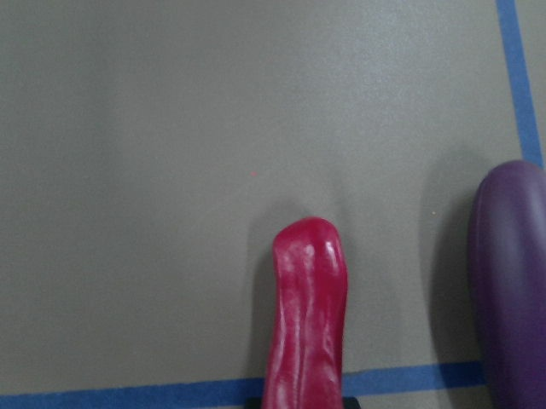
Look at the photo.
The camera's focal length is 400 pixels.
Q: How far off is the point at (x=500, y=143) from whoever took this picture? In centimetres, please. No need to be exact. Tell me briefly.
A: Approximately 18cm.
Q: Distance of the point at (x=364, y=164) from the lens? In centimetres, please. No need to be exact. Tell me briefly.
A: About 17cm.
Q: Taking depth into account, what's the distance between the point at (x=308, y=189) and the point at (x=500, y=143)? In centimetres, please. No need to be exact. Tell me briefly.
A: About 9cm apart.
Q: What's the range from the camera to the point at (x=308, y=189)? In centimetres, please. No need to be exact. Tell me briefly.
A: Roughly 17cm from the viewpoint.
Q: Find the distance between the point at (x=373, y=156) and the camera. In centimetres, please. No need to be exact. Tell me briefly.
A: Roughly 18cm from the viewpoint.
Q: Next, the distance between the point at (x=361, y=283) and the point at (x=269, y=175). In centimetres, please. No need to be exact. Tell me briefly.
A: Roughly 6cm.
